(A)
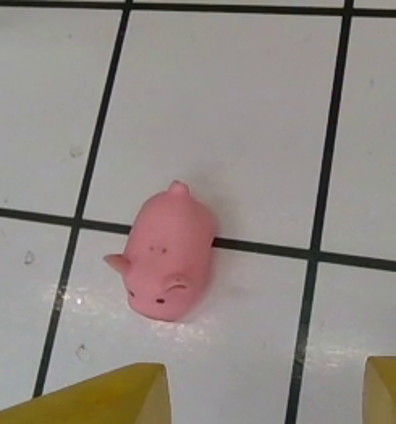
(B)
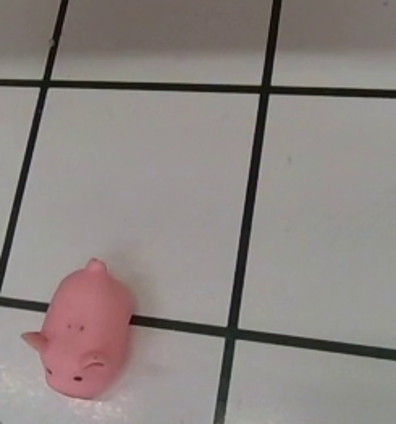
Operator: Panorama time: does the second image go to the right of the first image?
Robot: yes
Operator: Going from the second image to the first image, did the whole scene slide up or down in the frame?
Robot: up
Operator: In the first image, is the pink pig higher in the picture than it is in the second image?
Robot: yes
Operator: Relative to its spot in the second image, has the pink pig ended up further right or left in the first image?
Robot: right
